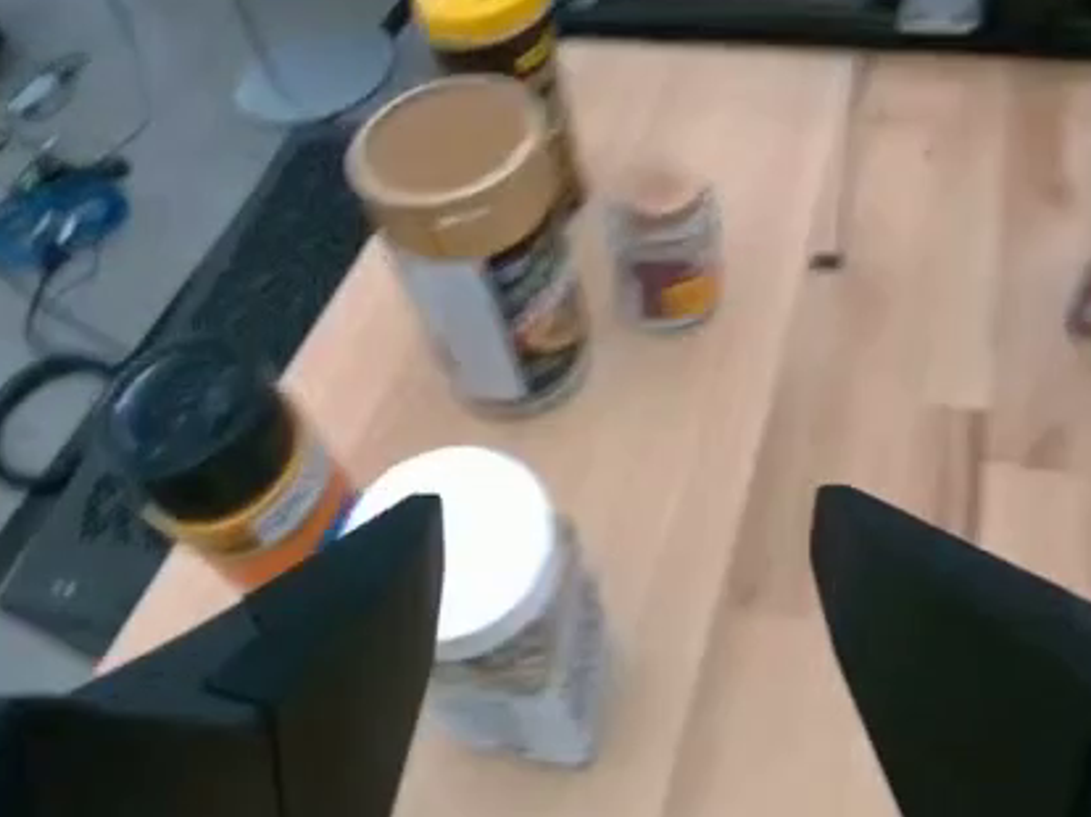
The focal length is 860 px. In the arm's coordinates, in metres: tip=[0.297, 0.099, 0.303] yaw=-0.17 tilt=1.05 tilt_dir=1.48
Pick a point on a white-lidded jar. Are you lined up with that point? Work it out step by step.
White-lidded jar: at (499, 607)
Going straight down, the gripper lands: below the image
Offset right in the image ~ -0.031 m
Offset up in the image ~ 0.018 m
Image right, in the arm's axes = (cos(yaw), sin(yaw)) = (cos(-0.17), sin(-0.17)) = (0.986, -0.169)
Image up, in the arm's axes = (-sin(yaw), cos(yaw)) = (0.169, 0.986)
Move = offset right * image right + offset up * image up = -0.031 * (0.986, -0.169) + 0.018 * (0.169, 0.986) = (-0.028, 0.023) m
New position = tip + move = (0.297, 0.099) + (-0.028, 0.023) = (0.269, 0.122) m
Length of the move = sqrt((-0.028)**2 + 0.023**2) = 0.036 m
Lined up (within 0.02 m)? 0.036 >= 0.02, so no
